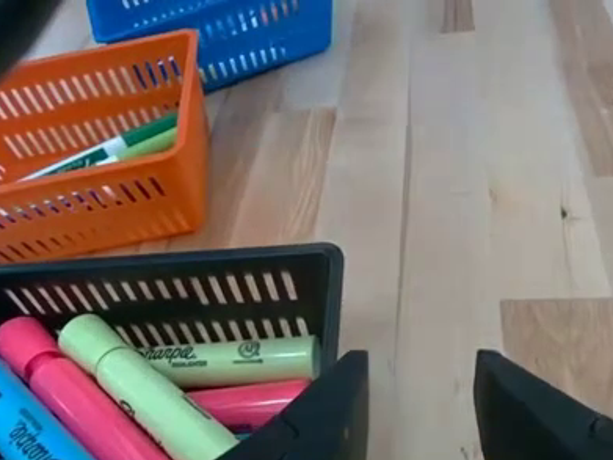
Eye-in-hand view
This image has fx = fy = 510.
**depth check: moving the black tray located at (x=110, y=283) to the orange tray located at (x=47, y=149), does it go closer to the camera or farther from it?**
farther

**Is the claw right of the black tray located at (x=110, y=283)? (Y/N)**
Y

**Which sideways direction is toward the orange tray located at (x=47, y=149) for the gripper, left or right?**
left

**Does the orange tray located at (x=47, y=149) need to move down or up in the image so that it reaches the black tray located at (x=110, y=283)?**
down

